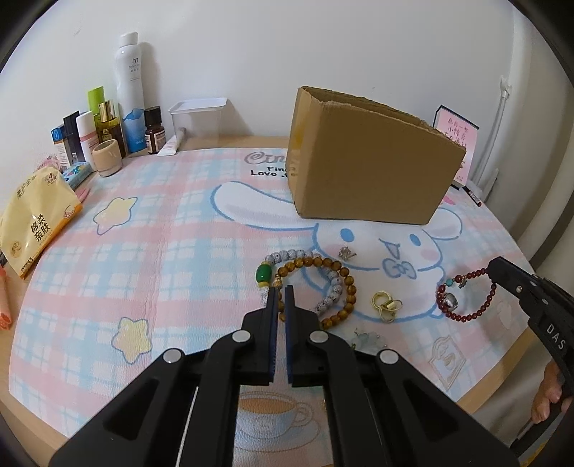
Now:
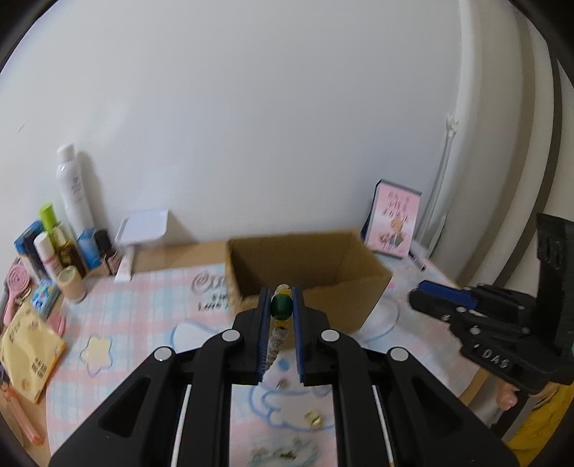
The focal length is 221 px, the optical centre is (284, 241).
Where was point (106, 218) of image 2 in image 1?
[158, 104]
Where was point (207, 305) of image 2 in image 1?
[261, 172]
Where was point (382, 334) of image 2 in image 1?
[447, 238]
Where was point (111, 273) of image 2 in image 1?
[154, 151]
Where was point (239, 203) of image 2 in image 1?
hidden
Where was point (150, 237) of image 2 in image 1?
[205, 107]
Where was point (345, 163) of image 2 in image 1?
[407, 86]
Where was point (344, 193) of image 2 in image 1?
hidden
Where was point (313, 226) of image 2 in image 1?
hidden
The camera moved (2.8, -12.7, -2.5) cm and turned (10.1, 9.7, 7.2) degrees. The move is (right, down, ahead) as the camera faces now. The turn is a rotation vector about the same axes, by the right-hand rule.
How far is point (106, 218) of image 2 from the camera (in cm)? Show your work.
Same point in image 1: (158, 104)
Lens distortion: too large to triangulate
Estimated depth ≈ 32.8 cm
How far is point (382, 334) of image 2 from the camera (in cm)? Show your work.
Same point in image 1: (447, 238)
Lens distortion: too large to triangulate
Estimated depth ≈ 29.5 cm
